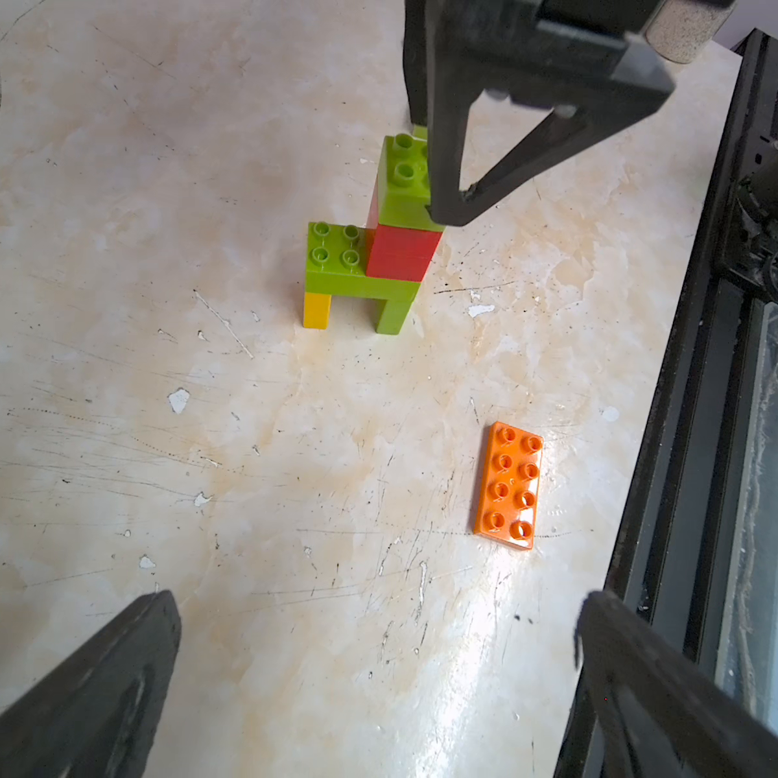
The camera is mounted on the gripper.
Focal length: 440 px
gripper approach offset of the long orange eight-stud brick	13.6 centimetres.
